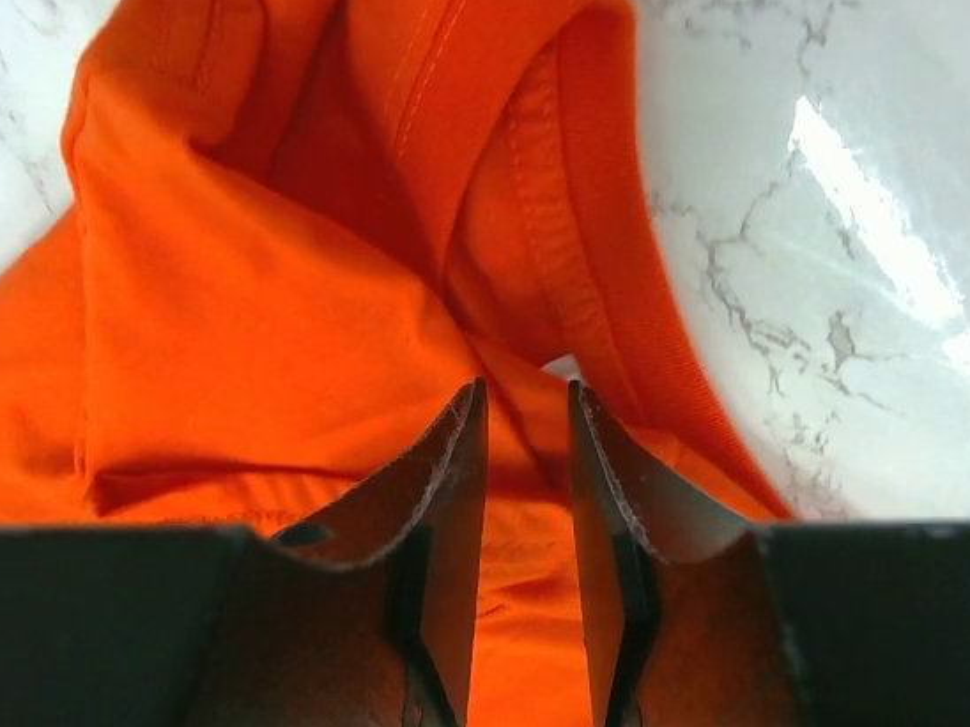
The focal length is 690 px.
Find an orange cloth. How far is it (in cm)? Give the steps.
Position in the image: (351, 137)
Edges: (66, 129), (710, 393)
Apparent size = √((710 − 66)² + (393 − 129)²) = 696 px
Real size ≈ 14.8 cm
Distance from the camera = focal length × real size ÷ apparent size = 690 × 14.8 ÷ 696 = 14.7 cm
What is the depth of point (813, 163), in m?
0.136
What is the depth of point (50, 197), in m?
0.184
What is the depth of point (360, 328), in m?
0.157
